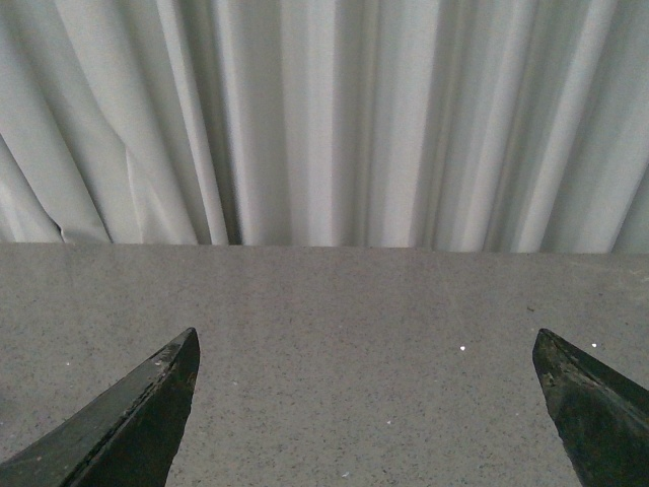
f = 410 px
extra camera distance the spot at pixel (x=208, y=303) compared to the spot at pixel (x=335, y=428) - 6.6 inches.
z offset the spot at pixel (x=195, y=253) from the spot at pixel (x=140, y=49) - 4.7 inches.
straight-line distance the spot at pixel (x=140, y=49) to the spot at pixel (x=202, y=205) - 9.7 inches.
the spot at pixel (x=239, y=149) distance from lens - 24.4 inches.
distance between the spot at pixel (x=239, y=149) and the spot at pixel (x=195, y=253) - 7.4 inches.
